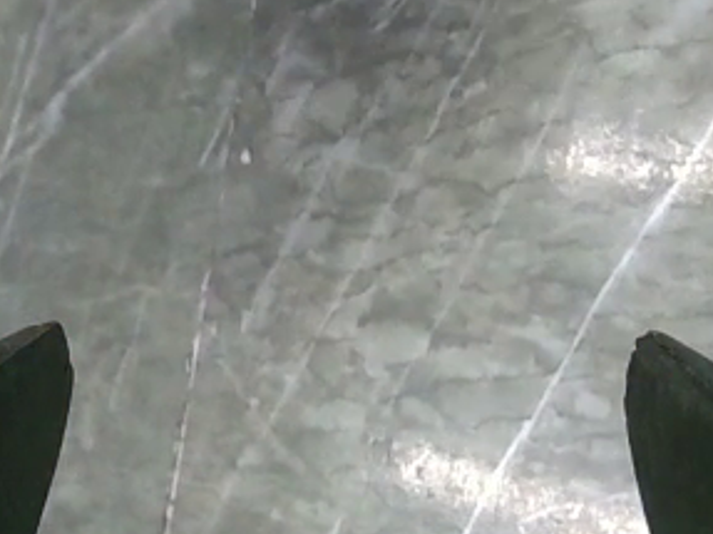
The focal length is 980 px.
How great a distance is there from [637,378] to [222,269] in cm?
22.2

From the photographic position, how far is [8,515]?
0.129 m

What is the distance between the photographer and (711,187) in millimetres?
237

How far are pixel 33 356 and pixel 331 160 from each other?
0.619ft

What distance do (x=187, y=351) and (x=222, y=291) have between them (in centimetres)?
2.8

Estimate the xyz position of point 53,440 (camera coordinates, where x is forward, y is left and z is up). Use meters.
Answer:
(0.145, 0.045, -0.025)

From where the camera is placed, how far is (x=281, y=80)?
0.333 metres

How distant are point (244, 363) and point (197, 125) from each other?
9.0cm

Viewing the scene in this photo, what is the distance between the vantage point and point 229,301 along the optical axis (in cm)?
34.2

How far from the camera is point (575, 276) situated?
25.9 cm

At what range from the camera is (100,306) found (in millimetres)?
389

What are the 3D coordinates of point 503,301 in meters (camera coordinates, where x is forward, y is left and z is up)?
(0.273, -0.041, -0.010)

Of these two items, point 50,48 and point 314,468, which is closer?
point 314,468

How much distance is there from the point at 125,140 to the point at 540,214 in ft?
0.618

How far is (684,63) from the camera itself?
24.3cm

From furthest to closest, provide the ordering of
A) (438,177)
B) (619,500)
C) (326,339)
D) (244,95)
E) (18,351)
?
(244,95) → (326,339) → (438,177) → (619,500) → (18,351)

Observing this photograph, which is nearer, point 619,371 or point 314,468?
point 619,371

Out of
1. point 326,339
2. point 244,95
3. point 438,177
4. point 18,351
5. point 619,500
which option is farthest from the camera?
point 244,95

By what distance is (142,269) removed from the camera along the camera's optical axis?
1.228ft

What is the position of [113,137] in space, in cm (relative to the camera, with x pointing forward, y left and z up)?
(39.1, 9.7, 5.2)

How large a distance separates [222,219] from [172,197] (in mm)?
29

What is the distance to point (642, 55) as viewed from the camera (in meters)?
0.250

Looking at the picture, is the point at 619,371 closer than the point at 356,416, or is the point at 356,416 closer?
the point at 619,371
